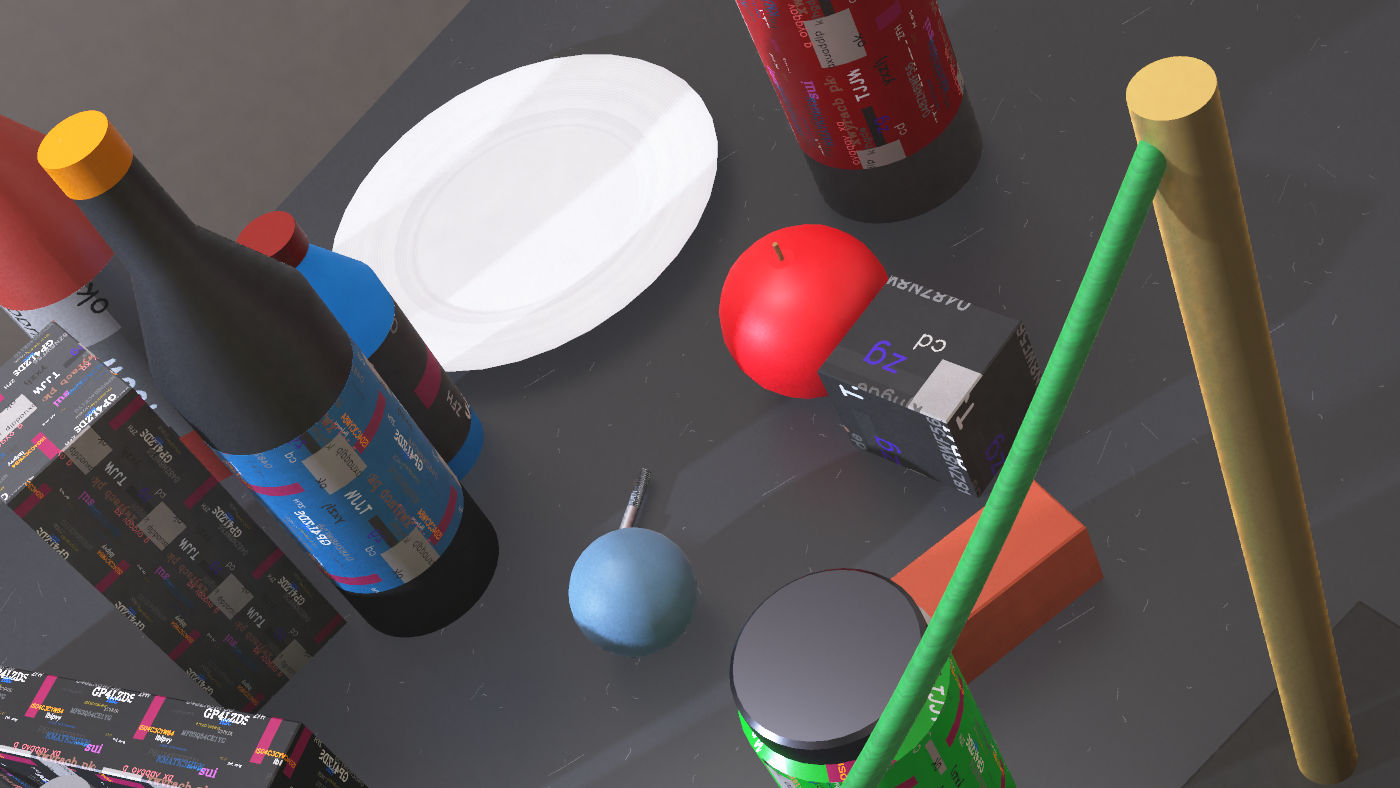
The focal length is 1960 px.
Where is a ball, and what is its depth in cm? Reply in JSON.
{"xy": [633, 592], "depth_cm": 83.4}
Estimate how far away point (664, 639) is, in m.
0.847
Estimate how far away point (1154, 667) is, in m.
0.785
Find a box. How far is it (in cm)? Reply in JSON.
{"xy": [152, 525], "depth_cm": 84.7}
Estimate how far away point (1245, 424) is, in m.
0.553
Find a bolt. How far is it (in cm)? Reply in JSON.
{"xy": [636, 499], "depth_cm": 92.4}
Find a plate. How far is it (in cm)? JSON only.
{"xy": [534, 205], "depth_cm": 108.3}
